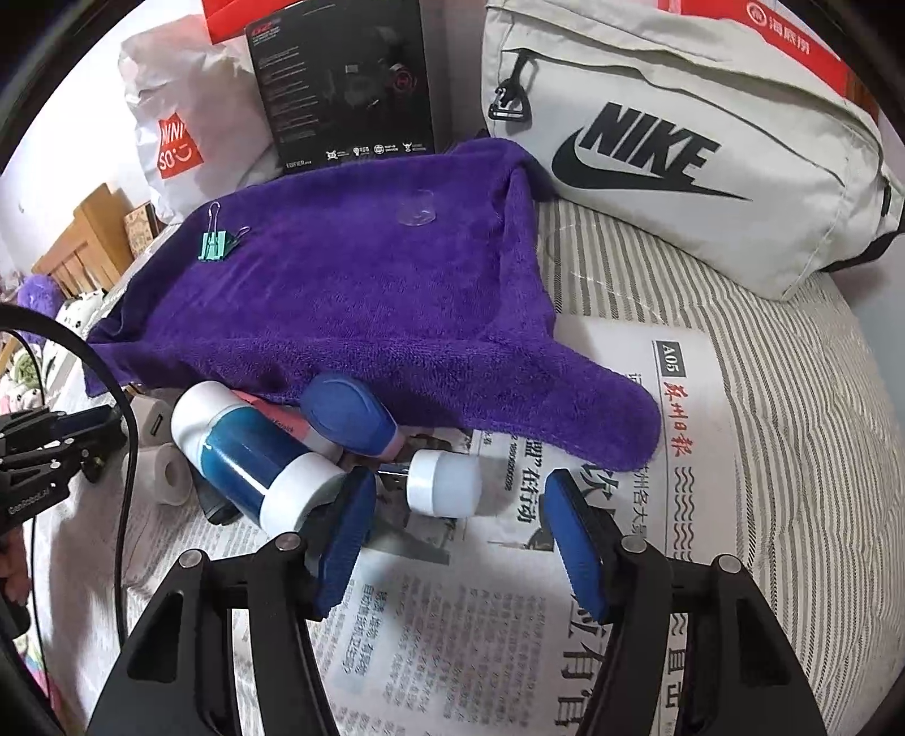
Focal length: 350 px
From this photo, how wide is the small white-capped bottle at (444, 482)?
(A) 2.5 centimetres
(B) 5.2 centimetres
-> A
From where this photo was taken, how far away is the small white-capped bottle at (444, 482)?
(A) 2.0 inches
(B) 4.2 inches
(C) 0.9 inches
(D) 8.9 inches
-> B
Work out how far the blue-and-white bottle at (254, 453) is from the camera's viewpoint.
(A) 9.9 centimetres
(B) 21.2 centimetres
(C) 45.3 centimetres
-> A
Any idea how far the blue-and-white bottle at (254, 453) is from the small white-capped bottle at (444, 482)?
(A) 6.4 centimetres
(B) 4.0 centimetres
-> A
